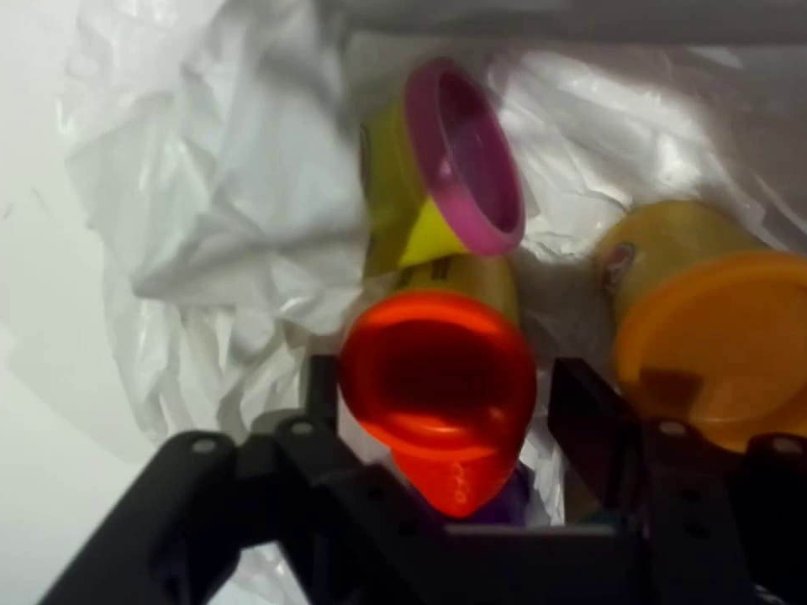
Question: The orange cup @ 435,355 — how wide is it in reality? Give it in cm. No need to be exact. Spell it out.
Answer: Five centimetres.

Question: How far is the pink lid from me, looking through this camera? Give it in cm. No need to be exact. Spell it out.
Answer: Fifteen centimetres.

